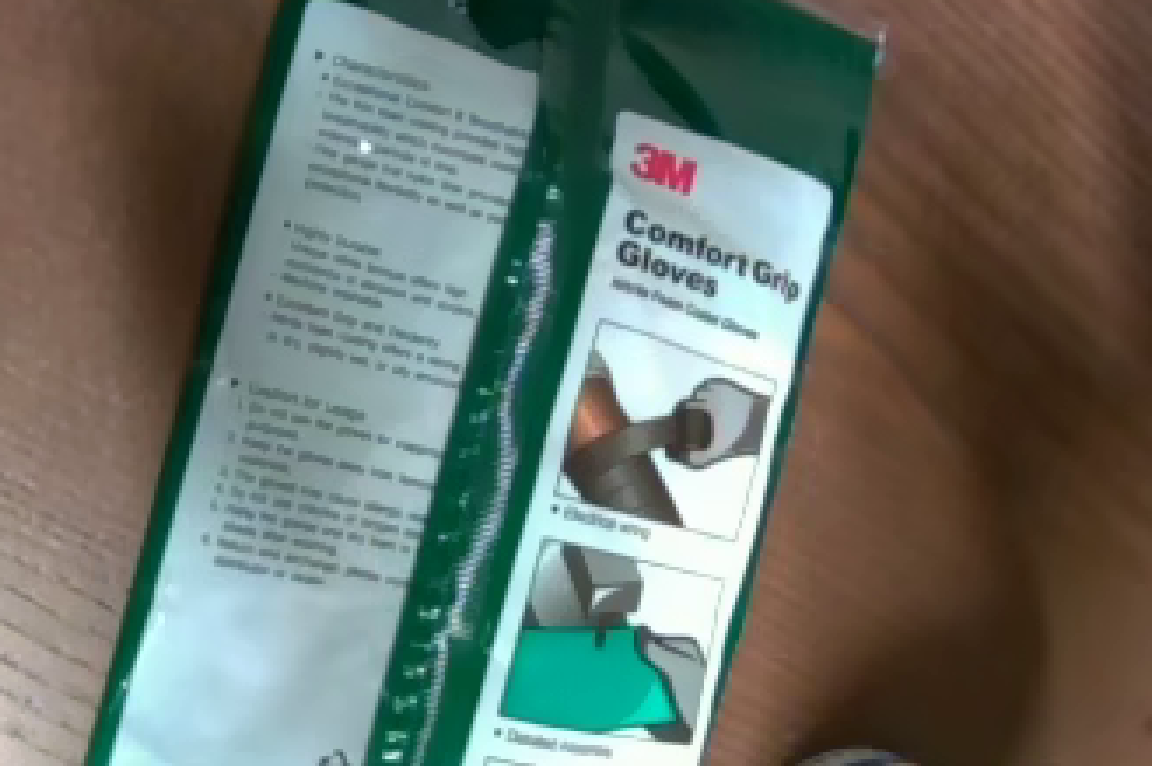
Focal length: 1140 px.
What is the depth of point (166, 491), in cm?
22.8
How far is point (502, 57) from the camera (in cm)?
23.9
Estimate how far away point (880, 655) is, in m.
0.291
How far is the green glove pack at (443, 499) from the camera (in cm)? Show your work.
True span ≈ 13.1 cm
Opposite edges: (177, 431), (747, 577)
Span in the image = √((747 − 177)² + (577 − 431)²) = 588 px
Depth = focal length × true span ÷ span in the image = 1140 × 13.1 ÷ 588 = 25.4 cm
